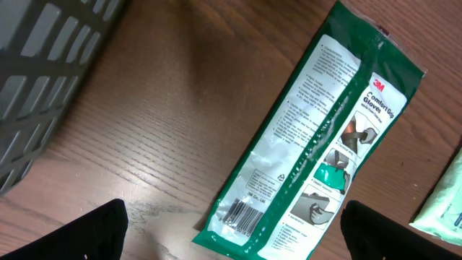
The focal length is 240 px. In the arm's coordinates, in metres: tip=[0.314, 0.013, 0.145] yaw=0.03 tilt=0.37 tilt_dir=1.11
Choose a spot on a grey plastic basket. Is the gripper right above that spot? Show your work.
Grey plastic basket: pixel (53, 29)
Going straight down, the gripper lands at: (205, 142)
Offset right in the image ~ -0.081 m
Offset up in the image ~ 0.078 m
Image right, in the arm's axes = (cos(yaw), sin(yaw)) = (cos(0.03), sin(0.03)) = (1.000, 0.030)
Image up, in the arm's axes = (-sin(yaw), cos(yaw)) = (-0.030, 1.000)
Move = offset right * image right + offset up * image up = -0.081 * (1.000, 0.030) + 0.078 * (-0.030, 1.000) = (-0.083, 0.076) m
Goal = tip + move = (0.314, 0.013) + (-0.083, 0.076) = (0.231, 0.089) m
Length of the move = sqrt((-0.083)**2 + 0.076**2) = 0.113 m
Lined up (within 0.02 m)? 0.113 >= 0.02, so no
